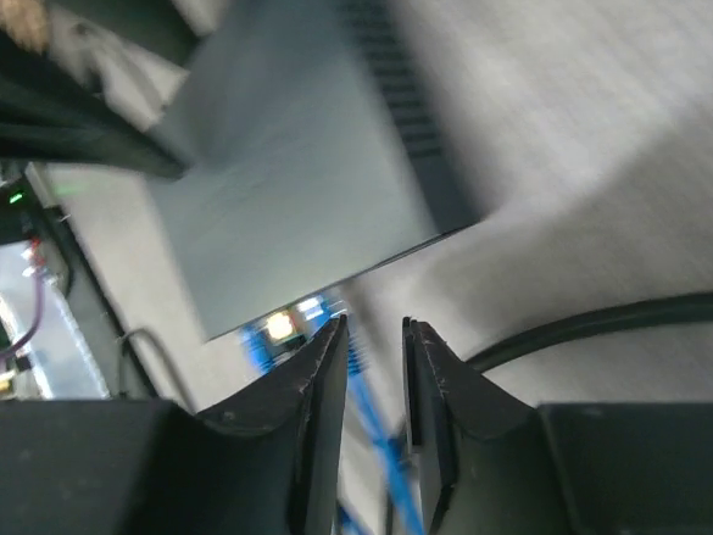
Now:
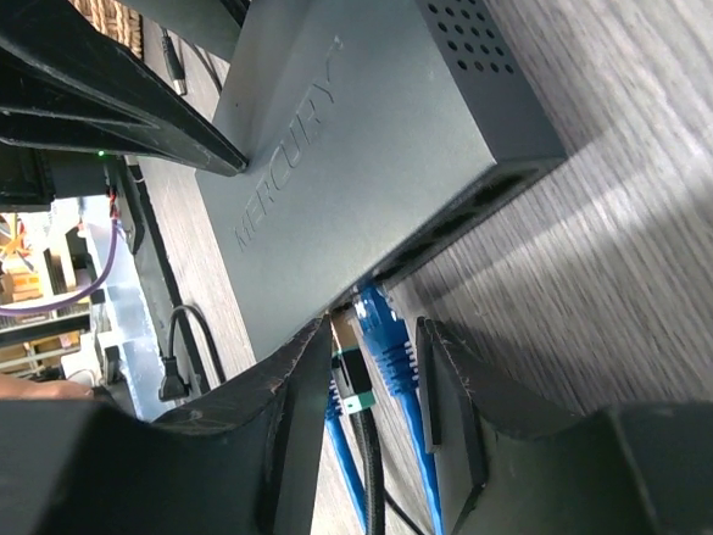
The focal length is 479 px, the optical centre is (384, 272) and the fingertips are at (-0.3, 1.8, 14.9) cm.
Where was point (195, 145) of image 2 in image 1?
[141, 150]
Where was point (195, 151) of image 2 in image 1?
[140, 156]
